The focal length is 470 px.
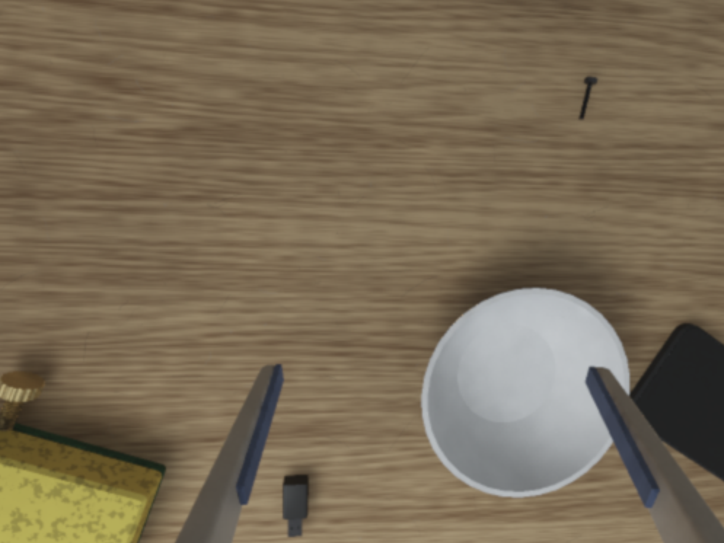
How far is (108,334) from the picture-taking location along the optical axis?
0.876 feet

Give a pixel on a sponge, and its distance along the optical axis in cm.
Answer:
(40,510), 24.7 cm

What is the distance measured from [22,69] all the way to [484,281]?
0.27 m

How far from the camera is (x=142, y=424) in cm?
27.6

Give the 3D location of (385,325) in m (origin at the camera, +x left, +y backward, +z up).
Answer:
(-0.014, -0.275, -0.031)

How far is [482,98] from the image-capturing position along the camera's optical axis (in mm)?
258

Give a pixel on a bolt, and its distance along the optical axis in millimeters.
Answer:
[589,83], 256 millimeters

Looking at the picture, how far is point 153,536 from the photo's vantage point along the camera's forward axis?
287mm

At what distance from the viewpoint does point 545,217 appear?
0.27m

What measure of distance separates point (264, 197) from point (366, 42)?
10.1 centimetres

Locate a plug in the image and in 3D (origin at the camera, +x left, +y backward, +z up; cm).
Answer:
(294,502), at (3.8, -27.8, -13.2)

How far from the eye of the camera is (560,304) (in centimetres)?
25.4

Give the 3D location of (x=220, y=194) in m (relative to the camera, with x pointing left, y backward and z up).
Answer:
(0.076, -0.259, 0.042)

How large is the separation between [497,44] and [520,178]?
0.250 feet

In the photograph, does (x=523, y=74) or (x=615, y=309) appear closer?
(x=523, y=74)

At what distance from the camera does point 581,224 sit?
273mm

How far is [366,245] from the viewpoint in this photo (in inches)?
10.53

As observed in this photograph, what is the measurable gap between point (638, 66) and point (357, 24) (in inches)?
6.52

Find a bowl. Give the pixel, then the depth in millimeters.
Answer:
(520,392), 283 millimeters
